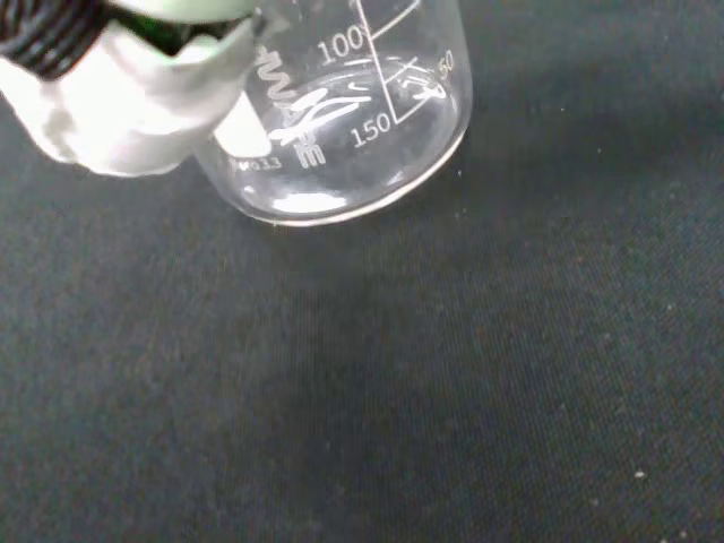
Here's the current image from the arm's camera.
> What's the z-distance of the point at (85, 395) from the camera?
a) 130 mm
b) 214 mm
a
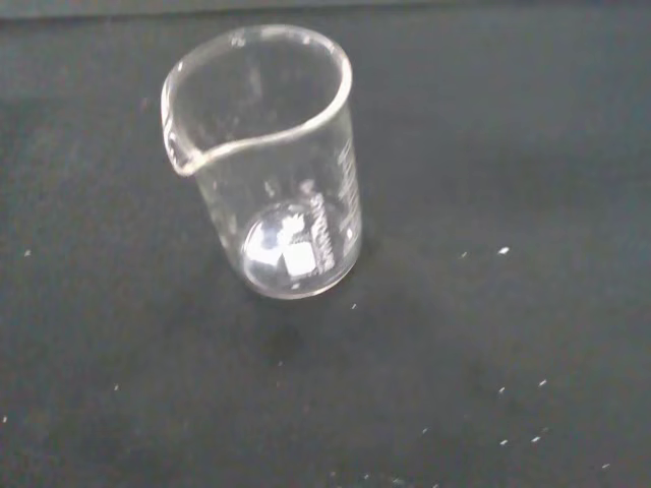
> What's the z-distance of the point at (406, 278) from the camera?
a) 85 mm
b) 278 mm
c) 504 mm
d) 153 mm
b
